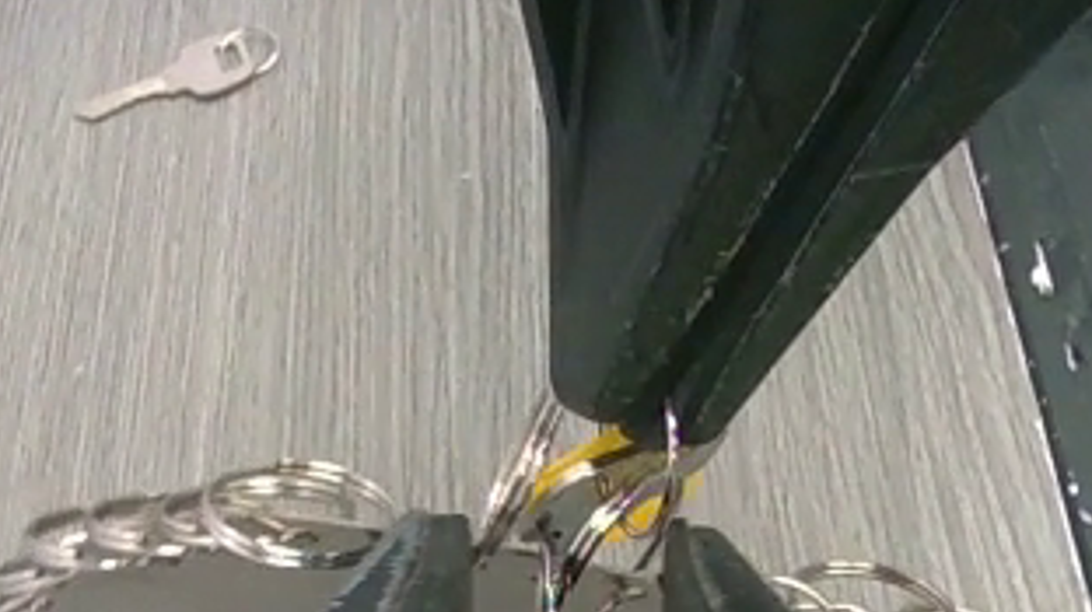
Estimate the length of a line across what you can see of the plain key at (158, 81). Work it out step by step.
True size ≈ 5.9 cm
Edge pixels: (79, 103), (279, 49)
Size in the image = √((279 - 79)² + (103 - 49)²) = 207 px
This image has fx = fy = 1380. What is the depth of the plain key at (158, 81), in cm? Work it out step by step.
Distance = focal length × true size / size in the image = 1380 × 5.9 / 207 = 39.3 cm
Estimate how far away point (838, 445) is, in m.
0.32
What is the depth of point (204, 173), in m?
0.38
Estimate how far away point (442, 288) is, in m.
0.35
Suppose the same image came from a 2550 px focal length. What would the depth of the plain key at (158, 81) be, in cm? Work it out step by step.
Distance = focal length × true size / size in the image = 2550 × 5.9 / 207 = 72.7 cm
